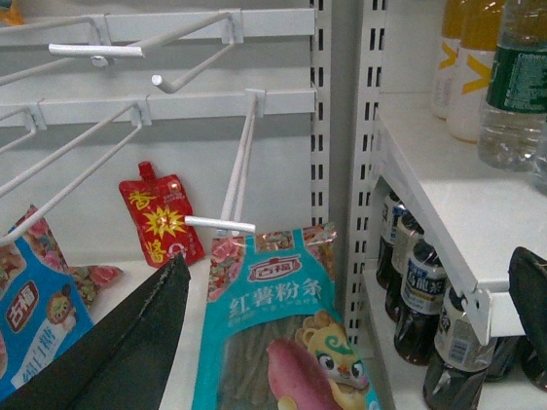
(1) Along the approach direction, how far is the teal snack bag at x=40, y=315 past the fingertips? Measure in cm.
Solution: 17.1
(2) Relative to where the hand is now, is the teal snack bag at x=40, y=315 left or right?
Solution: left
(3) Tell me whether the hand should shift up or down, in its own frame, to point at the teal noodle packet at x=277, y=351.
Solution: down
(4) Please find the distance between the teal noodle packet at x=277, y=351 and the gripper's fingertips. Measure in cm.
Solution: 36.7
